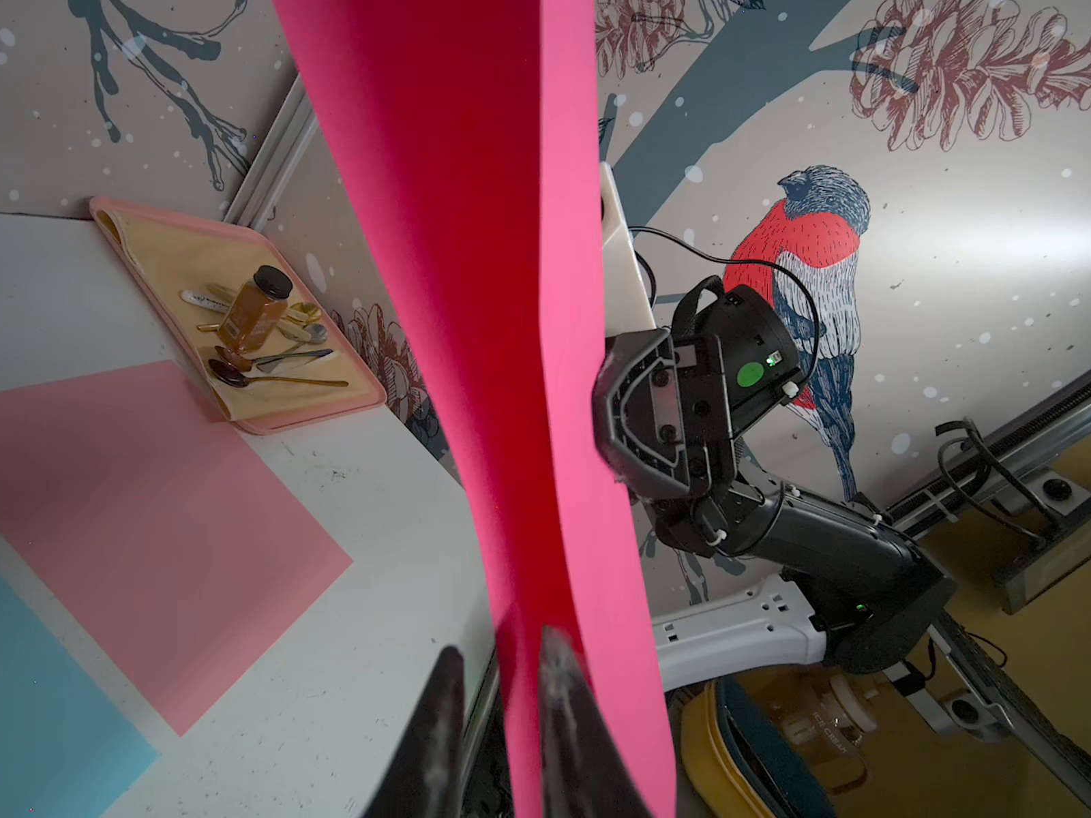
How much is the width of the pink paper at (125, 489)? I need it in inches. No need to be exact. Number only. 8
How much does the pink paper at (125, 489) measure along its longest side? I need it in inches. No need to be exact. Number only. 12
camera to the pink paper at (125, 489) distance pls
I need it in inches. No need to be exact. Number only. 16
